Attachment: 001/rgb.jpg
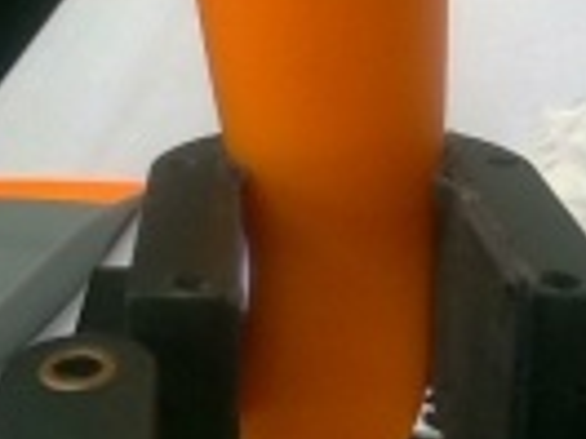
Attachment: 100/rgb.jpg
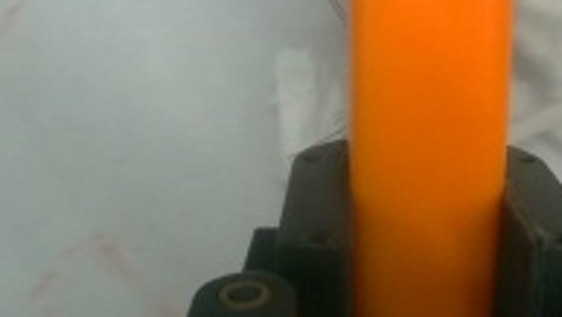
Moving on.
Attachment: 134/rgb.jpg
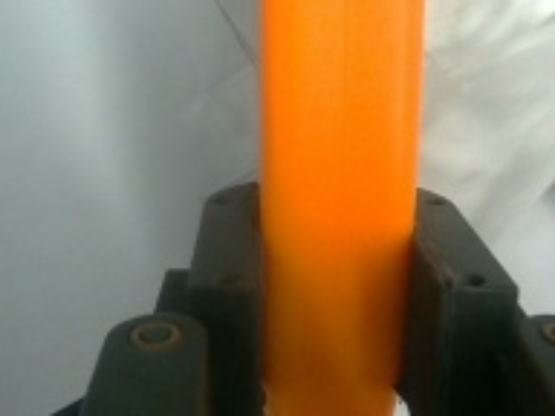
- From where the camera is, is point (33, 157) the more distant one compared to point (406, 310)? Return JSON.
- {"value": true}
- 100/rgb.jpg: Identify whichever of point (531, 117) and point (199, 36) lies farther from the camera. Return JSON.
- {"value": "point (199, 36)"}
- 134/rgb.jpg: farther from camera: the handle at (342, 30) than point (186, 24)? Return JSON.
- {"value": false}
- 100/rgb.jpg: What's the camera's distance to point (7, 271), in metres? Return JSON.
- {"value_m": 0.183}
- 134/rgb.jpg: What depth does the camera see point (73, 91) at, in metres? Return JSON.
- {"value_m": 0.159}
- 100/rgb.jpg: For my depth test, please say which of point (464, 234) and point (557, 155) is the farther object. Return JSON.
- {"value": "point (557, 155)"}
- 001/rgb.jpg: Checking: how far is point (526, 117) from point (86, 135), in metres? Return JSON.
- {"value_m": 0.245}
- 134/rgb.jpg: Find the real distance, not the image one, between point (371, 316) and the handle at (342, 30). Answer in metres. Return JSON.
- {"value_m": 0.040}
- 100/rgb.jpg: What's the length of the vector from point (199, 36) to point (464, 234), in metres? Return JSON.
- {"value_m": 0.122}
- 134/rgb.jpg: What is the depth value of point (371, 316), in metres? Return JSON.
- {"value_m": 0.090}
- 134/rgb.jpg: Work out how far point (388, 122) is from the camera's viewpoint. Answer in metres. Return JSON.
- {"value_m": 0.084}
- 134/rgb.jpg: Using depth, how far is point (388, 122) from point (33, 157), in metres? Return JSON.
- {"value_m": 0.106}
